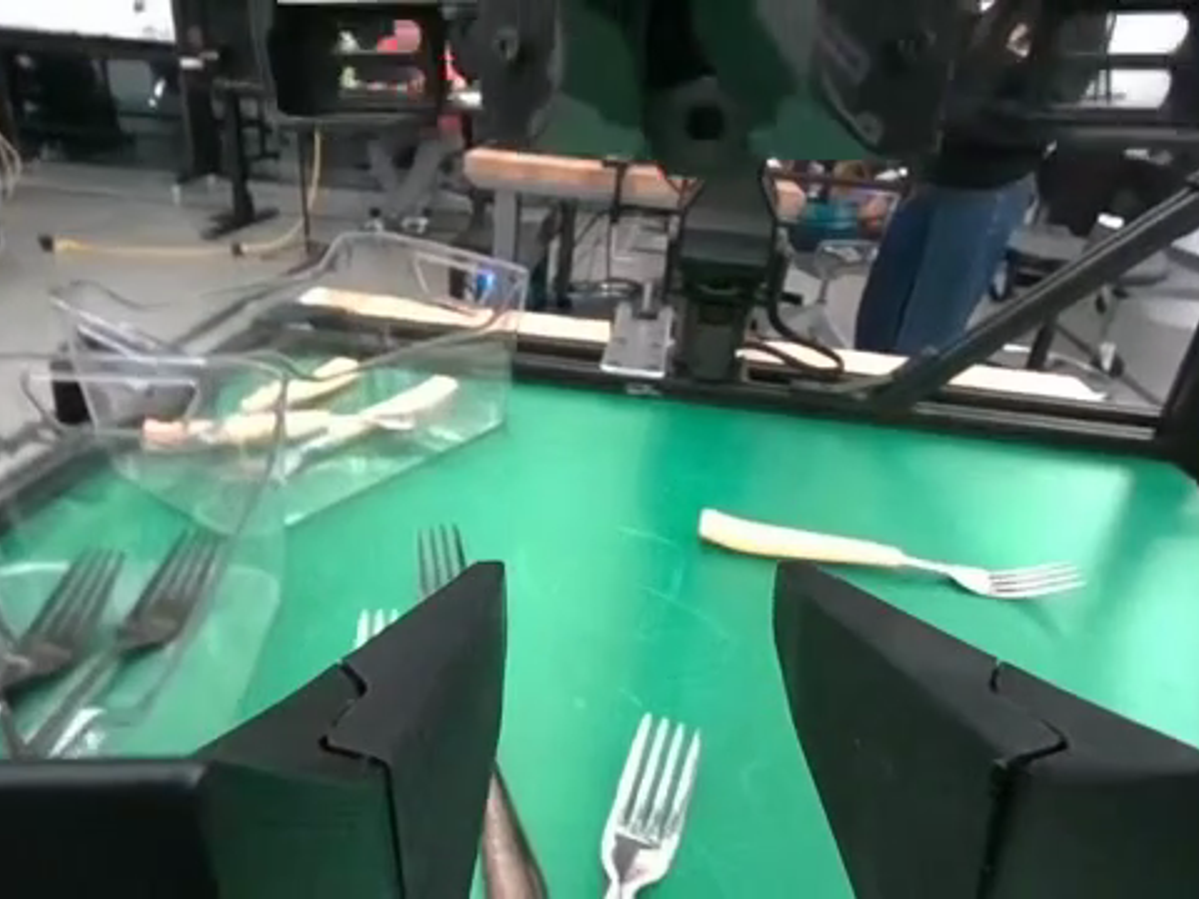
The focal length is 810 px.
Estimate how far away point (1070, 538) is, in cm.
47.9
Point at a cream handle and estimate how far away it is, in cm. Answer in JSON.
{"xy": [743, 535], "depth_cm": 44.0}
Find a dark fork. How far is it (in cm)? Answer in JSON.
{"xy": [153, 623], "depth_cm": 34.2}
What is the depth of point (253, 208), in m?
4.169
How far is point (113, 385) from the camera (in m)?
0.478
